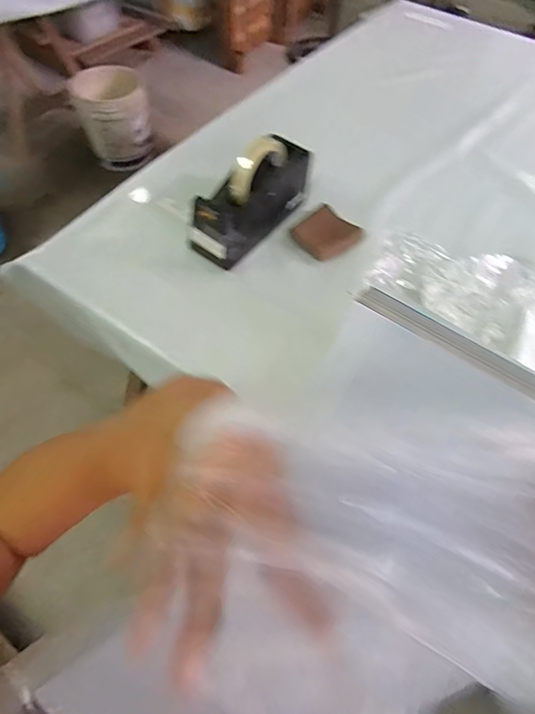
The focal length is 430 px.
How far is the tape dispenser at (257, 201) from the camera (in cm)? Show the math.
Edges: (194, 250), (306, 148)
Actual size ≈ 21.5 cm
Size in pixels = sqrt((306 - 194)^2 + (250 - 148)^2) = 151 px
Depth = focal length * actual size / size in pixels = 430 * 21.5 / 151 = 61.2 cm
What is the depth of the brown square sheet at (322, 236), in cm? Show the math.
Edges: (305, 253), (341, 217)
Actual size ≈ 7.5 cm
Size in pixels = sqrt((341 - 305)^2 + (253 - 217)^2) = 51 px
Depth = focal length * actual size / size in pixels = 430 * 7.5 / 51 = 63.2 cm
